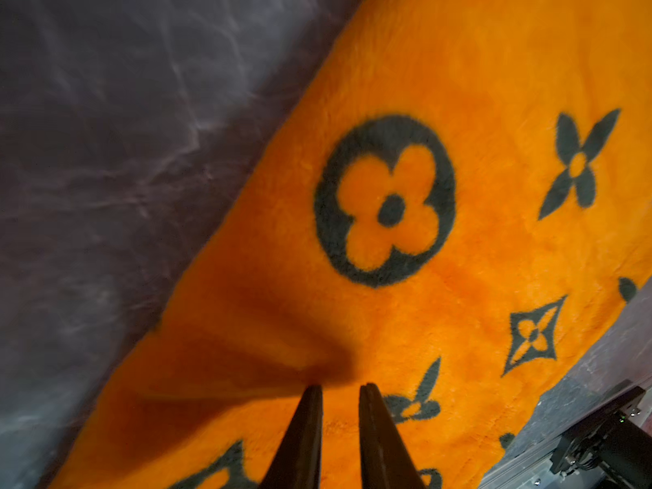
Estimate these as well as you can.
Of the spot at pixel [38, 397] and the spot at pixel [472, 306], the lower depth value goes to the spot at pixel [38, 397].
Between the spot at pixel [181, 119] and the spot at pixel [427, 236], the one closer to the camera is the spot at pixel [181, 119].
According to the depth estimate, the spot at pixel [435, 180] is 8.3 cm from the camera.
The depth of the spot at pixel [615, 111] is 10.2 cm.
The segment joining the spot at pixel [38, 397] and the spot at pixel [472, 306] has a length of 15.2 cm.
